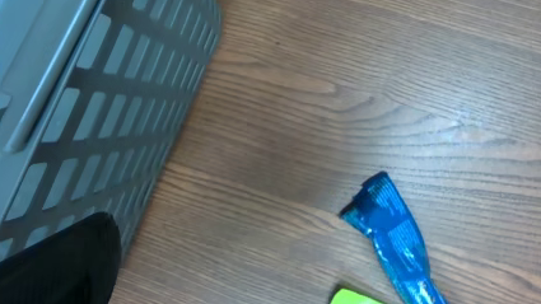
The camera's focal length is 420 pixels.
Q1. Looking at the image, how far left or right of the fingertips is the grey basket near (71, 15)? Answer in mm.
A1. left 94 millimeters

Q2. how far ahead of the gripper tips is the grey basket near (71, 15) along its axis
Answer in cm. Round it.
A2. 8 centimeters

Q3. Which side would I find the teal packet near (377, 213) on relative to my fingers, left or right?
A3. right

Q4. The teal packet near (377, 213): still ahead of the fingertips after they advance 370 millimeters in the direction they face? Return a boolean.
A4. false

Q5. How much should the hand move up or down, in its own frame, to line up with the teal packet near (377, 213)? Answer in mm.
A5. down 196 millimeters

